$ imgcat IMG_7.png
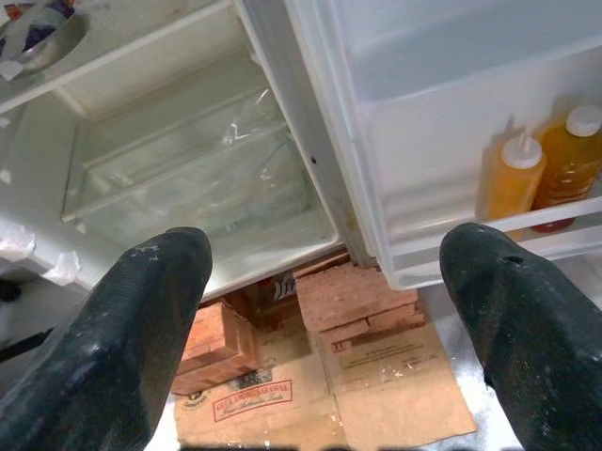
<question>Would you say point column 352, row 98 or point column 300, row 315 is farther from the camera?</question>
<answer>Point column 300, row 315.</answer>
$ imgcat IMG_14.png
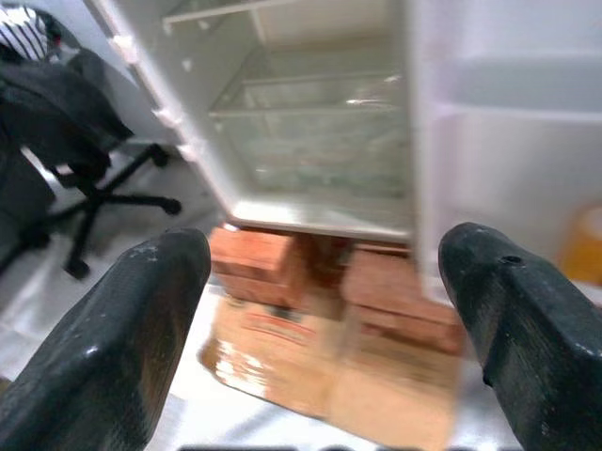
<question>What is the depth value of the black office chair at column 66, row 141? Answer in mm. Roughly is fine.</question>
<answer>919 mm.</answer>
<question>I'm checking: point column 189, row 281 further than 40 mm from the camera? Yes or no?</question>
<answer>Yes.</answer>
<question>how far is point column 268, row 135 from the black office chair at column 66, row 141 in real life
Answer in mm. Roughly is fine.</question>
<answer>524 mm.</answer>
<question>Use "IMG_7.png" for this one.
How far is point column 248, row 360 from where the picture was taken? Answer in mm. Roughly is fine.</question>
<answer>807 mm.</answer>
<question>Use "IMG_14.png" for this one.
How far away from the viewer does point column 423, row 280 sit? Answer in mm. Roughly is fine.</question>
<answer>589 mm.</answer>
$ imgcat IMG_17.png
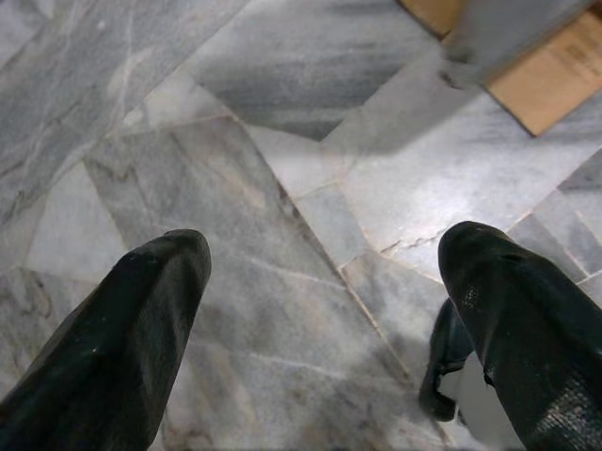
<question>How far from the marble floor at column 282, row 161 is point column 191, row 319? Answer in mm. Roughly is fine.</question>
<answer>617 mm.</answer>
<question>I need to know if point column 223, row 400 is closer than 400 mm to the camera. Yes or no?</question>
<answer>No.</answer>
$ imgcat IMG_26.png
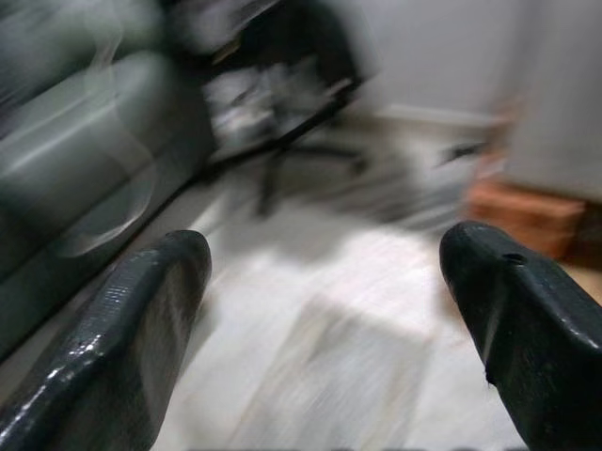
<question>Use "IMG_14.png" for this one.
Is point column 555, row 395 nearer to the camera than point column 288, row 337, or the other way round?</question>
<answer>Point column 555, row 395.</answer>
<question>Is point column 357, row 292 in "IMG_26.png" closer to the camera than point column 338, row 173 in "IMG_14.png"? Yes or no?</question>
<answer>No.</answer>
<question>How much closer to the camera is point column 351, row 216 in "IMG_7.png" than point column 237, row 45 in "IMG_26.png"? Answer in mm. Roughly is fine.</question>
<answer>331 mm.</answer>
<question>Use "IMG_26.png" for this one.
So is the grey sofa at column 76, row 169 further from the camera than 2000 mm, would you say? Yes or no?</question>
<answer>No.</answer>
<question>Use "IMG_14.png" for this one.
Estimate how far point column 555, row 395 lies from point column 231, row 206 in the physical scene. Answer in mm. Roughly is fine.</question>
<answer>841 mm.</answer>
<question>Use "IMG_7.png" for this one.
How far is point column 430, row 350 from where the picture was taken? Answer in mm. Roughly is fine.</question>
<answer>785 mm.</answer>
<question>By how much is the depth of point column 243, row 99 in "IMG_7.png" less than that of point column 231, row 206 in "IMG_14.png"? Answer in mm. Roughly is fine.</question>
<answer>212 mm.</answer>
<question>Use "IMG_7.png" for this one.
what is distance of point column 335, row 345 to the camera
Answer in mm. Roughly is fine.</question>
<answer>842 mm.</answer>
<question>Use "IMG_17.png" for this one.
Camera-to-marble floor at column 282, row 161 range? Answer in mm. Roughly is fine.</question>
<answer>692 mm.</answer>
